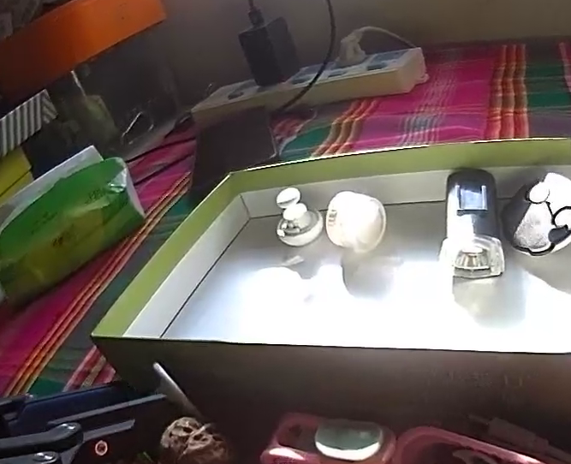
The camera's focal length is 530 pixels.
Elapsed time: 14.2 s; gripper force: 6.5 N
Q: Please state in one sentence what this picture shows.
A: The picture shows an open, shallow box holding several small objects on a colourful plaid cloth, with assorted household items around it.
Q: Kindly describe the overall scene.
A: A shallow box with a pale interior and green edges rests on a brightly coloured plaid cloth, and bright light falls on the small objects inside it. A power strip with plugs and a cable lies behind the box, while a green packet is at the left. Pink items and dark objects are partly visible along the bottom edge.
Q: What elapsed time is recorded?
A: The recorded elapsed time is 14.2 s.
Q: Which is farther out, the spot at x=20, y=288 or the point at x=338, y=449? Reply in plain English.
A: My answer is the spot at x=20, y=288.
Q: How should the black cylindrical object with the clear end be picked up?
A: It should be grasped gently around its dark body, avoiding pressure on the clear end.
